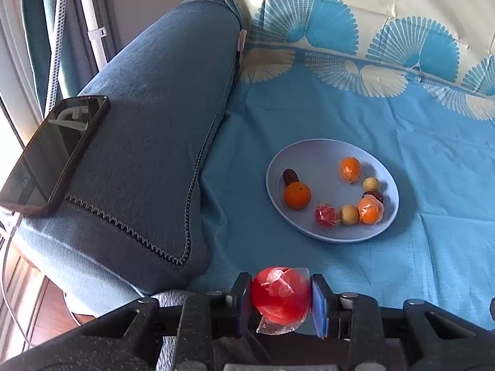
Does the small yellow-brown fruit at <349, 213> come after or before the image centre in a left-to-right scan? after
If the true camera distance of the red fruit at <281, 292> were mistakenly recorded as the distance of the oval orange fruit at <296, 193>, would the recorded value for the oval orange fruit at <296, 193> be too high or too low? too low
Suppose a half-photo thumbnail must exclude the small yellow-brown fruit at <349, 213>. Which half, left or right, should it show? left
